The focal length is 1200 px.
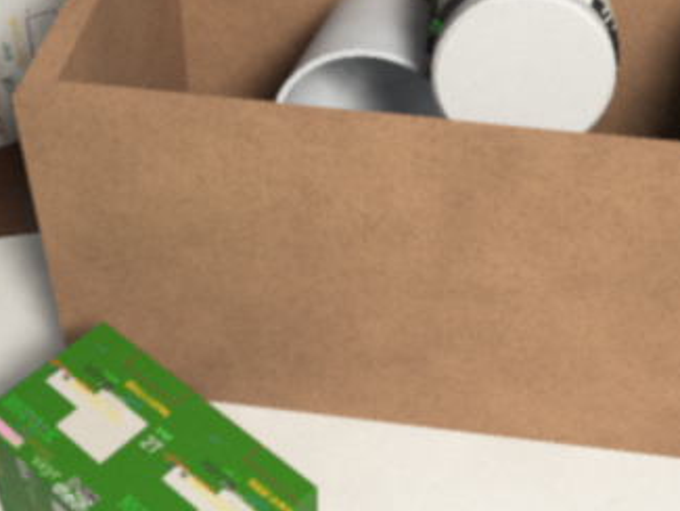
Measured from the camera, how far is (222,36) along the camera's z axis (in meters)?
0.640

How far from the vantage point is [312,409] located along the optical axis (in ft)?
1.810

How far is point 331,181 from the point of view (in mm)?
450

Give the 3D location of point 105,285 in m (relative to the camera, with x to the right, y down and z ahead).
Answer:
(-0.100, 0.013, 0.511)

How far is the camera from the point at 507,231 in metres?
0.456

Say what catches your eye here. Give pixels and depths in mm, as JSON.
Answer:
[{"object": "jar", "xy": [522, 15], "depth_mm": 455}]

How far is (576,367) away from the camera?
0.506m

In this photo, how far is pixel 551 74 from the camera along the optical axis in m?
0.468

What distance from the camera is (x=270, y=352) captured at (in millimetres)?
527

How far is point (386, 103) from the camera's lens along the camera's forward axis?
2.004 feet
